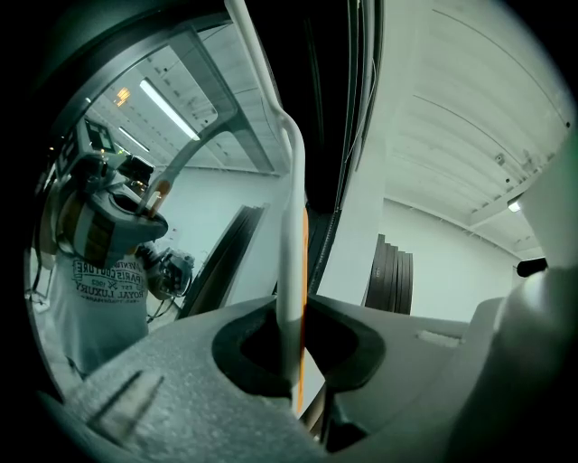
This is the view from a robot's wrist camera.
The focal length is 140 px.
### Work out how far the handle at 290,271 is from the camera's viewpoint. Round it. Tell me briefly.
About 8 centimetres.

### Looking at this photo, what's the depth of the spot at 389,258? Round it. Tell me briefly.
Roughly 82 centimetres from the viewpoint.

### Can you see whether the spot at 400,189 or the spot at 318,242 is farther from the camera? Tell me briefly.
The spot at 400,189, I'd say.

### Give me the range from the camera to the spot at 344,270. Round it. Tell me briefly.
Around 70 centimetres.

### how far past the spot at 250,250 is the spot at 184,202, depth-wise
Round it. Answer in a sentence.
The spot at 184,202 sits 170 centimetres further back.

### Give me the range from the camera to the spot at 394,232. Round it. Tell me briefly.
164 centimetres.

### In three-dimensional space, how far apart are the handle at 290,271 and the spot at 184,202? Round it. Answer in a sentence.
The distance is about 343 centimetres.

